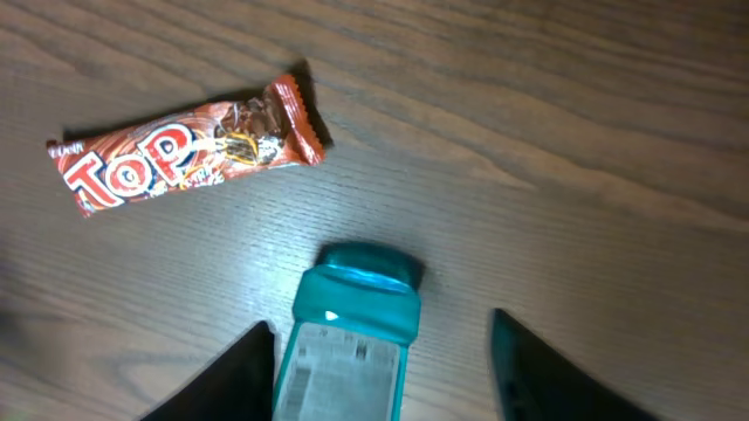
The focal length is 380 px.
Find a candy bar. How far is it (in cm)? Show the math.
Location: (229, 139)
Edge pixels: (175, 114), (196, 186)
Size in the image = sqrt((196 - 175)^2 + (186 - 114)^2) = 75 px
Physical size ≈ 4.3 cm
Depth = focal length * physical size / size in the image = 380 * 4.3 / 75 = 21.8 cm
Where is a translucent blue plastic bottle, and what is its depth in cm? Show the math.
Location: (357, 303)
Edge pixels: (293, 326), (408, 350)
Size in the image = sqrt((408 - 293)^2 + (350 - 326)^2) = 117 px
Physical size ≈ 6.6 cm
Depth = focal length * physical size / size in the image = 380 * 6.6 / 117 = 21.4 cm
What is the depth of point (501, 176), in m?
0.227
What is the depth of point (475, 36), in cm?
20.7
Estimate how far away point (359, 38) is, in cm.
21.2
